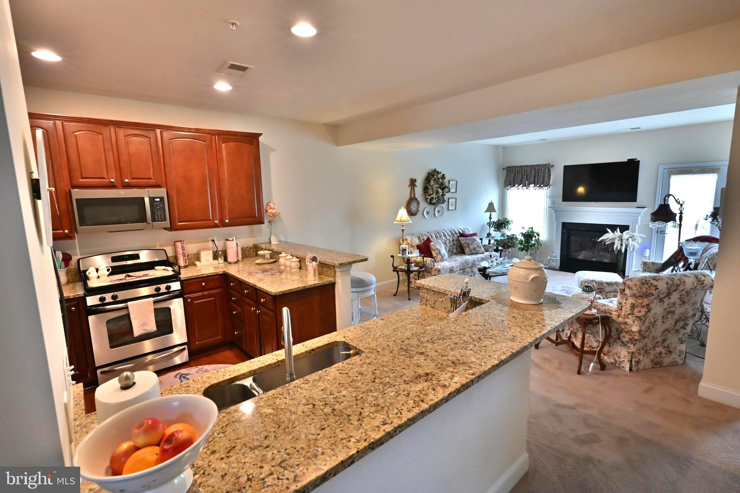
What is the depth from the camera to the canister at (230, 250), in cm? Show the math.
Edges: (230, 237), (232, 263)
Real span across the line of sight ≈ 32.5 cm
Apparent span = sqrt((232 - 230)^2 + (263 - 237)^2) = 26 px
Focal length ≈ 350 px
Distance from the camera = focal length * real span / apparent span = 350 * 32.5 / 26 = 437.5 cm
